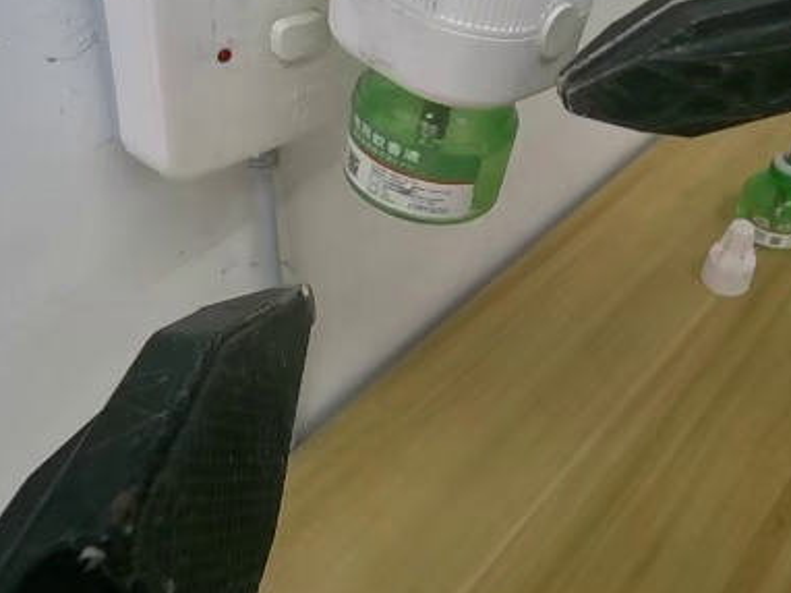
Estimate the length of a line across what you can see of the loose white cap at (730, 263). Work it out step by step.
True span ≈ 4.4 cm
Endpoints: (718, 295), (747, 222)
Apparent span = √((747 - 718)² + (295 - 222)²) = 79 px
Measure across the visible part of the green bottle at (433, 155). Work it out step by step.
True span ≈ 4.0 cm
Endpoints: (349, 134), (503, 174)
Apparent span = √((503 - 349)² + (174 - 134)²) = 159 px
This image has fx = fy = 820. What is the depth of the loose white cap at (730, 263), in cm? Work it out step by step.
Distance = focal length · true span / apparent span = 820 · 4.4 / 79 = 45.7 cm
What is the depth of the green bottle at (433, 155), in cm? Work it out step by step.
Distance = focal length · true span / apparent span = 820 · 4.0 / 159 = 20.6 cm
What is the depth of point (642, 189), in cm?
52.2
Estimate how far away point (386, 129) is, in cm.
19.8
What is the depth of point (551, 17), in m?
0.175
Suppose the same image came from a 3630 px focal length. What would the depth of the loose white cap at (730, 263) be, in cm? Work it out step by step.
Distance = focal length · true span / apparent span = 3630 · 4.4 / 79 = 202.2 cm
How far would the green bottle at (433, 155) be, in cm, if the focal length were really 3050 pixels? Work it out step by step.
Distance = focal length · true span / apparent span = 3050 · 4.0 / 159 = 76.7 cm
